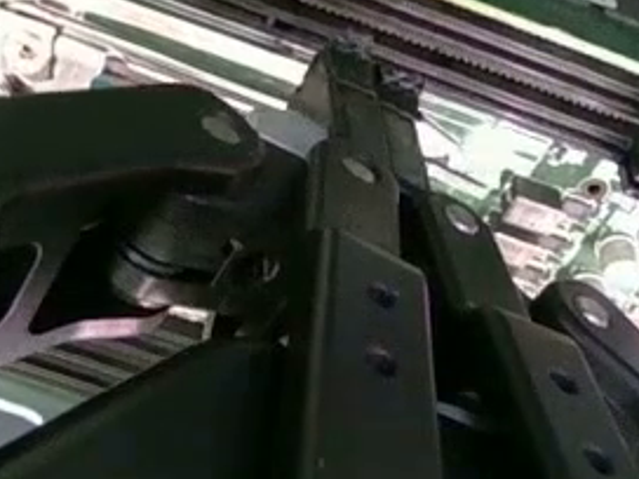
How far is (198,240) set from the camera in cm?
10.6

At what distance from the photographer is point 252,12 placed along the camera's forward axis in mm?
163

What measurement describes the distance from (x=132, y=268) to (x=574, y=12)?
0.073 metres

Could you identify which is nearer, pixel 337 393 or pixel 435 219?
pixel 337 393

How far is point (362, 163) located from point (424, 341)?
3.8 centimetres

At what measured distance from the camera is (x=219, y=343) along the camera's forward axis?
0.087 m

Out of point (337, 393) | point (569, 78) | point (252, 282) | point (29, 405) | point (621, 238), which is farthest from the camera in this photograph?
point (29, 405)

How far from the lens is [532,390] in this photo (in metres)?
0.090

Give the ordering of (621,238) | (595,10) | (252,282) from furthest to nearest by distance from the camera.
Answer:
(621,238) → (595,10) → (252,282)

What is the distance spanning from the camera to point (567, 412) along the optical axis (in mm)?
89

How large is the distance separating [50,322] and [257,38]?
0.086m

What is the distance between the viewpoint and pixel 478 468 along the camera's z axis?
0.088 meters

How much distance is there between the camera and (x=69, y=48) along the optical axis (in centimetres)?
17.0

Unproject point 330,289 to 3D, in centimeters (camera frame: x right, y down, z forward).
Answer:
(0.1, 0.5, 8.8)

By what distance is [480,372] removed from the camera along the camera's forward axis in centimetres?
9.7

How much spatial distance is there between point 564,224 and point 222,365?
4.97 inches

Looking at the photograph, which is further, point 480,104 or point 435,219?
point 480,104

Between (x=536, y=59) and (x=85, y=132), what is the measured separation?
94 mm

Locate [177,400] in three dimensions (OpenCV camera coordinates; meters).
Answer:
(-0.012, 0.013, 0.078)

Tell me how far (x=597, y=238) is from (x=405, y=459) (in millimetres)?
135

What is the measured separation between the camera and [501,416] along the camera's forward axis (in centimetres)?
9.1

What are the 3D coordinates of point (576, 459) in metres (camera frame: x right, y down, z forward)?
(0.022, 0.019, 0.083)

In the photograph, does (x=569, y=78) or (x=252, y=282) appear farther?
(x=569, y=78)
